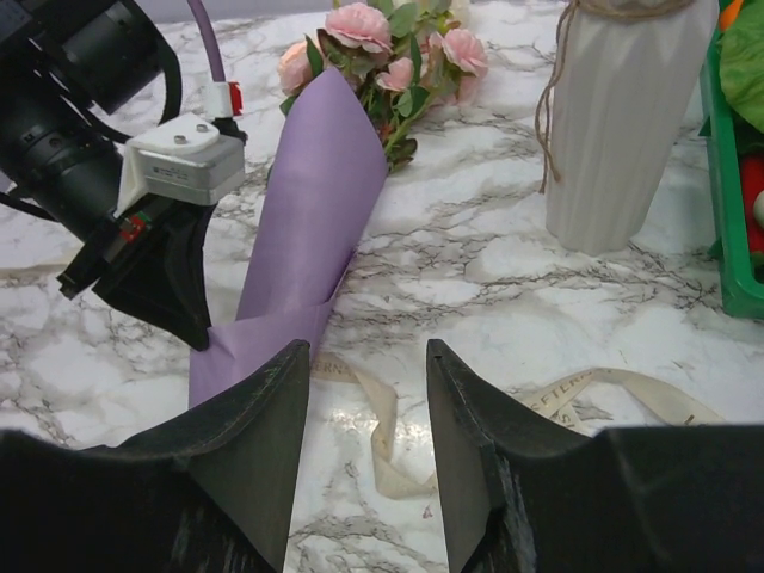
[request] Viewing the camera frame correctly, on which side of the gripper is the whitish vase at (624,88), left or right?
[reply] right
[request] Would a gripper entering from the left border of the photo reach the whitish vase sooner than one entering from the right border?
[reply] no
